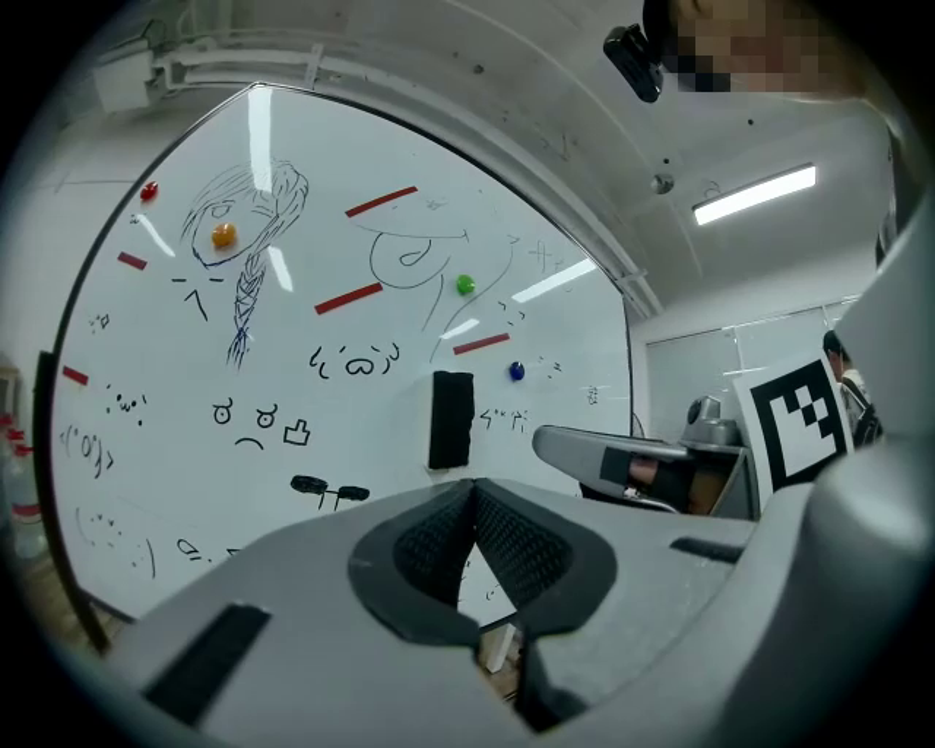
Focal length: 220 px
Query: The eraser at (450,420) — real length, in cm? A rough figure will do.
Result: 12
